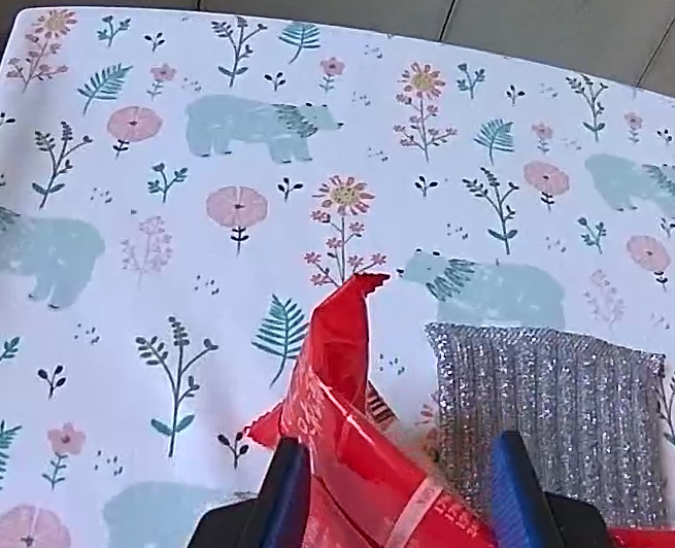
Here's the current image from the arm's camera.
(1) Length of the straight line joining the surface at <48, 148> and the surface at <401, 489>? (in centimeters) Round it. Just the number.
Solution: 20
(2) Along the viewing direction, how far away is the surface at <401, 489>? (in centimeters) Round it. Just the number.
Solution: 12
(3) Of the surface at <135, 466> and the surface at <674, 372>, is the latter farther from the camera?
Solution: yes
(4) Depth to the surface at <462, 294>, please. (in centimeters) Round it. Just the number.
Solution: 23
